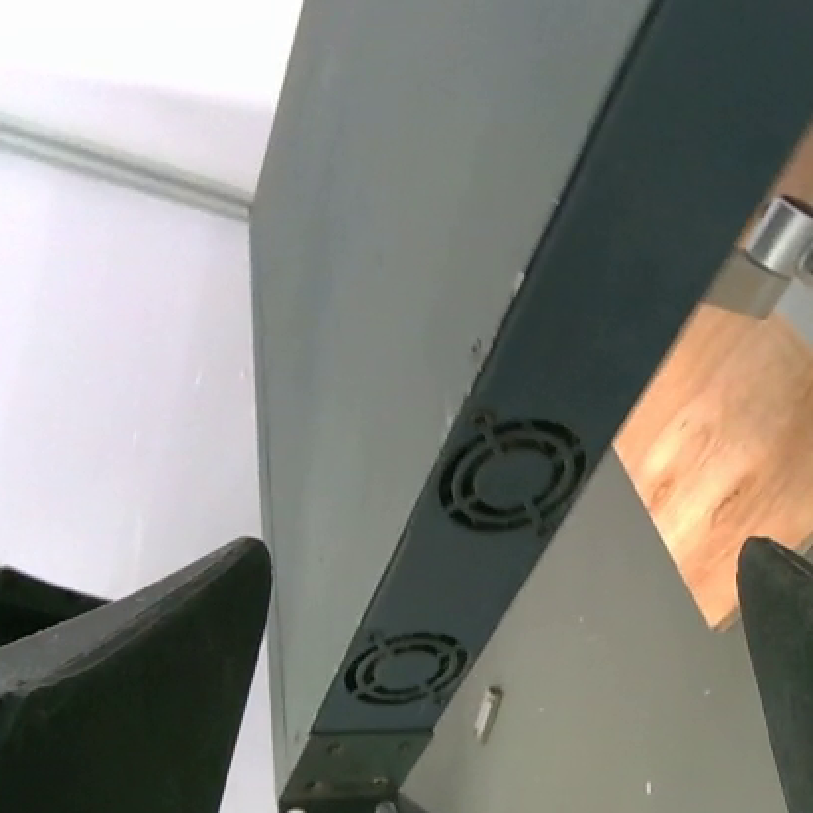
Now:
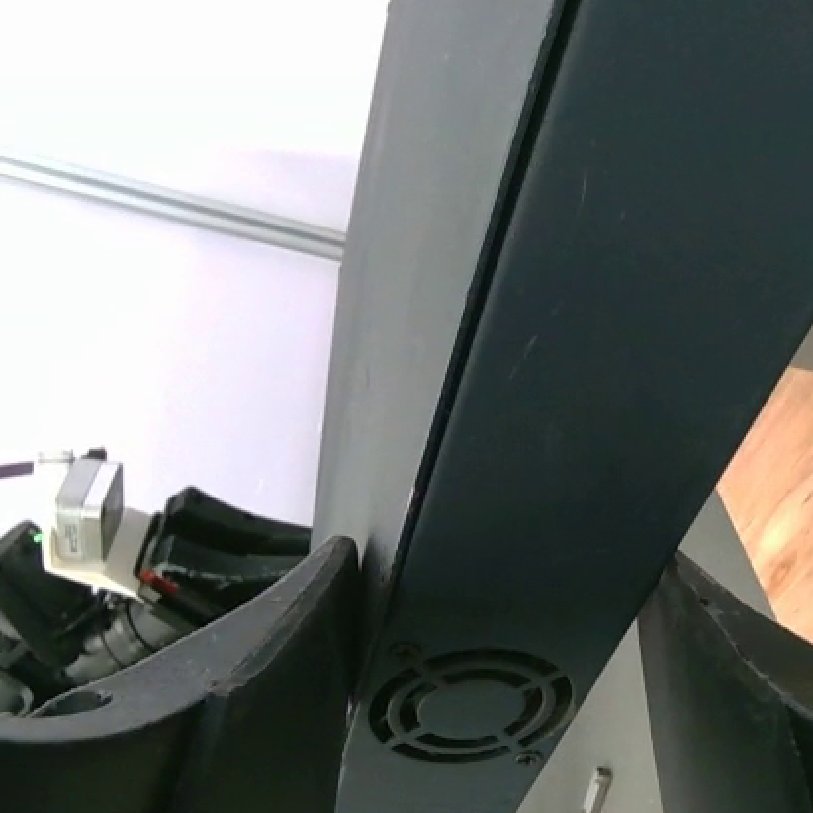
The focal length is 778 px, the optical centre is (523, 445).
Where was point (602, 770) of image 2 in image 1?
[493, 690]
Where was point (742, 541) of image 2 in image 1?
[628, 470]
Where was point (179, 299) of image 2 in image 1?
[41, 242]
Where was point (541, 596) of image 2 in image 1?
[581, 378]
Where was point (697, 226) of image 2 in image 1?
[727, 98]
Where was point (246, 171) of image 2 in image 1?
[119, 110]
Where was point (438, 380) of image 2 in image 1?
[545, 198]
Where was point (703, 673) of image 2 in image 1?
on the gripper
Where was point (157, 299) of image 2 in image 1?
[16, 240]
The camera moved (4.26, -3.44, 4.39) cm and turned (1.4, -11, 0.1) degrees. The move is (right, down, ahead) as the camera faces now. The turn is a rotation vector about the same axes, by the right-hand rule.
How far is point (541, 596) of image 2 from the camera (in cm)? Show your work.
In image 1: (581, 378)
Lens distortion: small
Corrected for the turn = (581, 378) rotated by (-1.4, 11, -0.1) degrees = (735, 395)
Shift in y = 395 - 596 = -201 px
Pixels from centre = 395 - 445 = -50 px
Depth = (focal length * move down - pixels from centre * move ahead) / shift = (778 * (-3.44) - (-50) * 4.39) / (-201) = (-2676.32 - (-219.5)) / (-201) = -2456.82 / (-201) = 12.2 cm
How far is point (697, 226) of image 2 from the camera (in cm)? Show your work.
In image 1: (727, 98)
Lens distortion: small
Corrected for the turn = (727, 98) rotated by (-1.4, 11, -0.1) degrees = (893, 96)
Shift in x = 893 - 697 = 196 px
Pixels from centre = 893 - 523 = 370 px
Depth = (focal length * move right - pixels from centre * move ahead) / shift = (778 * 4.26 - 370 * 4.39) / 196 = (3314.28 - 1624.3) / 196 = 1689.98 / 196 = 8.6 cm
